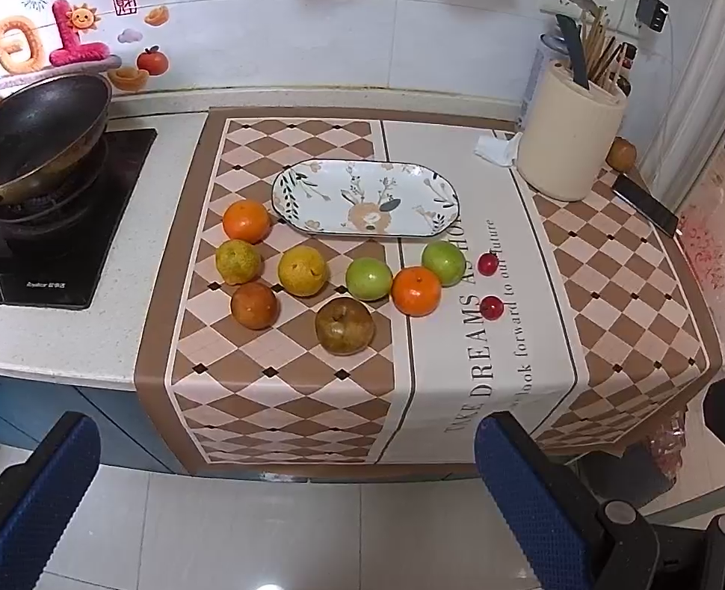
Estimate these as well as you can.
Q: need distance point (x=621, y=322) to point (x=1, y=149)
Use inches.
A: ~41.8 in
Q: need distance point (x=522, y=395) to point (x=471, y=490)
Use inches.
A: ~31.6 in
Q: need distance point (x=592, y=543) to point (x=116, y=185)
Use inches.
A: ~31.0 in
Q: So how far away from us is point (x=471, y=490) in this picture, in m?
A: ~1.224 m
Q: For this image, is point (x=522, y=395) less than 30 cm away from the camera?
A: no
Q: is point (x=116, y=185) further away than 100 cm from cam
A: no
